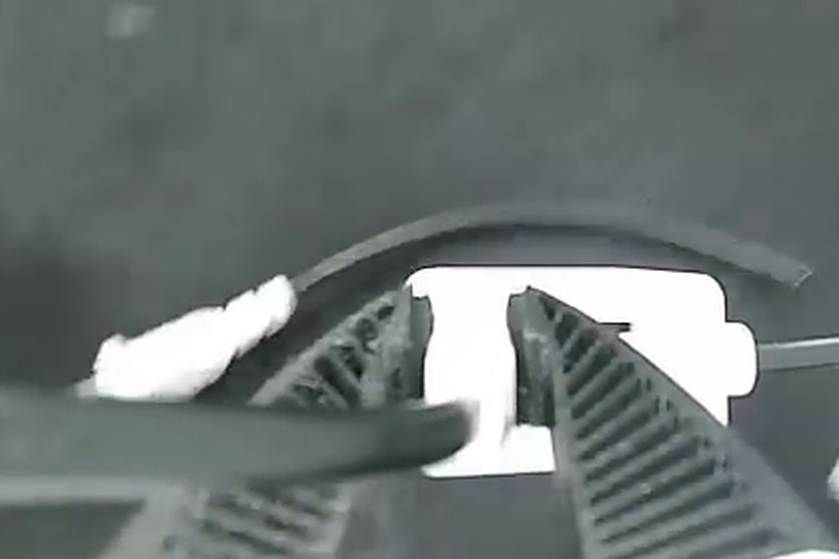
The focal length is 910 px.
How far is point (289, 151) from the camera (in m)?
0.230
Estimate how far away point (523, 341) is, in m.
0.121
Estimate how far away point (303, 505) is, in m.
0.090
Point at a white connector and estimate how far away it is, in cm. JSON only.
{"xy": [171, 361], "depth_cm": 19.1}
